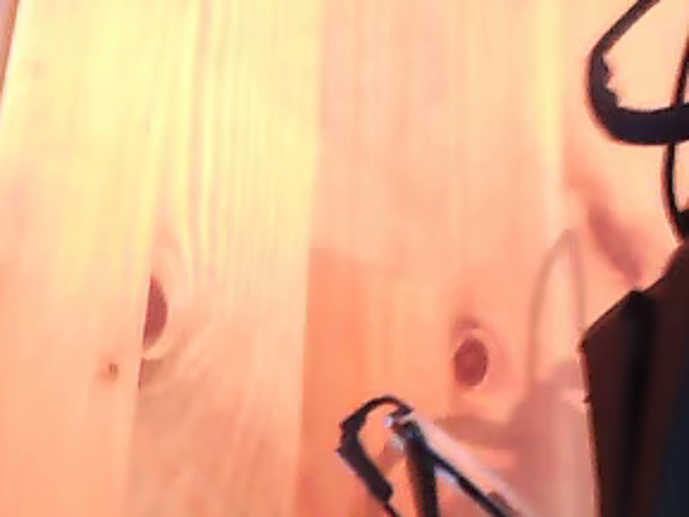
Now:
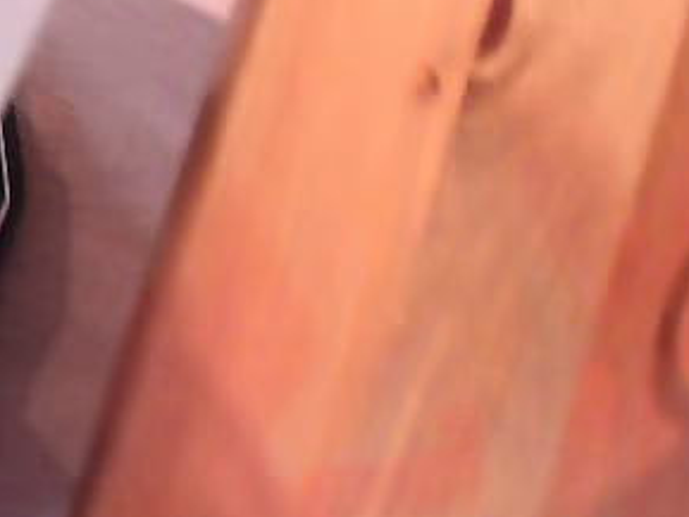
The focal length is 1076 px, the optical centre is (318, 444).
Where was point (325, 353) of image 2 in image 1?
out of view
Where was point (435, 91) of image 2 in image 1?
[115, 373]
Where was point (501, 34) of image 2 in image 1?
[161, 323]
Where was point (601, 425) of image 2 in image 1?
out of view
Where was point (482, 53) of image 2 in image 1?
[149, 339]
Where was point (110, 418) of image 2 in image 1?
out of view
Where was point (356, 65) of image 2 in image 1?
[44, 365]
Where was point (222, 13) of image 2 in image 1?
out of view
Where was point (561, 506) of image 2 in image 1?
out of view
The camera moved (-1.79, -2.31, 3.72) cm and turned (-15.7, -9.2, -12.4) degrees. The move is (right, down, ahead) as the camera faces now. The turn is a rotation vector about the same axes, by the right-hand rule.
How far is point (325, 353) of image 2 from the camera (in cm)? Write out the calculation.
Match in image 1: out of view, so can't triangulate
Depth by eye ~ 20.1 cm
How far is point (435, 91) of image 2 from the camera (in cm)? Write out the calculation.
Match in image 1: (115, 373)
Lens distortion: small
Without the rotation = (115, 373) rotated by (15.7, 9.2, 12.4) degrees = (337, 43)
Disparity in x = 337 - 435 = -98 px
Pixels from centre = 337 - 318 = 19 px
Depth = (focal length * move right - pixels from centre * move ahead) / disparity = (1076 * (-1.79) - 19 * 3.72) / (-98) = (-1926.04 - 70.68) / (-98) = -1996.72 / (-98) = 20.4 cm
